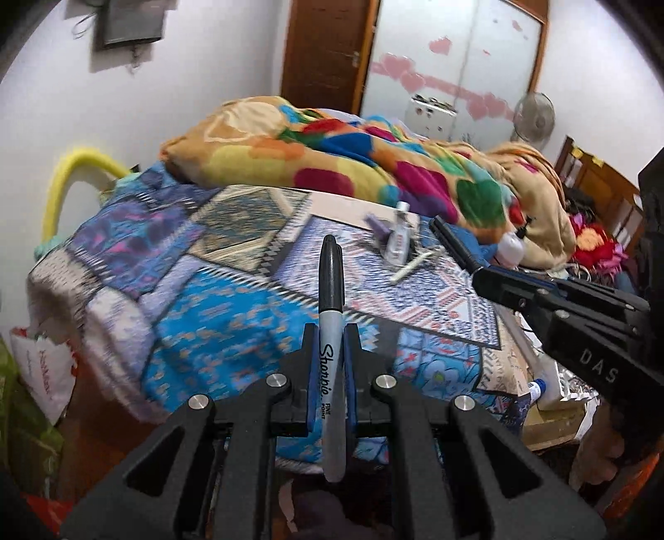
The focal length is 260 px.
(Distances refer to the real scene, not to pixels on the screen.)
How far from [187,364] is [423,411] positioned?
0.276 metres

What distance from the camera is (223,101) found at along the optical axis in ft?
5.141

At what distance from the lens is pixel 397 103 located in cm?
177.4

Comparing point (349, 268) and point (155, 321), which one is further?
point (349, 268)

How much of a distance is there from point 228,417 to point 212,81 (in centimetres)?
205.1

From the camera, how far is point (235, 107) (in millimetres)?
654

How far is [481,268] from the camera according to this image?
13.8 cm

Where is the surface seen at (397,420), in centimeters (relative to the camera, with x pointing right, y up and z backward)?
(1.8, -4.3, -6.1)

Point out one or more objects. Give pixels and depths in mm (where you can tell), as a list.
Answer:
- patterned bedspread (233, 316): 281 mm
- black Sharpie marker (332, 324): 119 mm
- colourful blanket (353, 165): 559 mm
- white plastic bag (46, 374)
- purple bottle (376, 224): 381 mm
- yellow curved tube (58, 181)

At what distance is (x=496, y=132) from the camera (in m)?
1.734

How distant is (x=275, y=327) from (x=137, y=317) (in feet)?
0.603

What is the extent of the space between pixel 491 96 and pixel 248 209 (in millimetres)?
2350

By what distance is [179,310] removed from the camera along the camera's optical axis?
10.75 inches

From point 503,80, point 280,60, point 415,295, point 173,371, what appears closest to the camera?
point 173,371

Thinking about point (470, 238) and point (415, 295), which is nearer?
point (415, 295)

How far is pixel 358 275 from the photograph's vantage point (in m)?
0.355

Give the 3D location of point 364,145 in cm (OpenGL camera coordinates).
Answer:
(8.2, 31.5, -59.4)

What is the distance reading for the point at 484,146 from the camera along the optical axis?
1.851 meters
